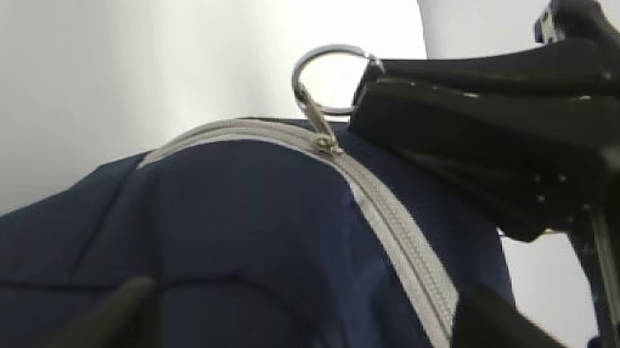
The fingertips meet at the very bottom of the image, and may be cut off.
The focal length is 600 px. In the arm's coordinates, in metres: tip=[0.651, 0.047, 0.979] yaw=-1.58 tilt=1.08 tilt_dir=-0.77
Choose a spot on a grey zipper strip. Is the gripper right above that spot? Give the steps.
Grey zipper strip: at (372, 202)
Where the gripper would land: left of the image
Error right in the image ~ 0.030 m
Error up in the image ~ 0.037 m
Image right, in the arm's axes = (cos(yaw), sin(yaw)) = (cos(-1.58), sin(-1.58)) = (-0.009, -1.000)
Image up, in the arm's axes = (-sin(yaw), cos(yaw)) = (1.000, -0.009)
Move = error right * image right + error up * image up = 0.030 * (-0.009, -1.000) + 0.037 * (1.000, -0.009) = (0.037, -0.030) m
Target = tip + move = (0.651, 0.047) + (0.037, -0.030) = (0.688, 0.017) m
Distance to move = sqrt(0.037**2 + (-0.030)**2) = 0.048 m
Lined up (within 0.02 m)? 0.048 >= 0.02, so no
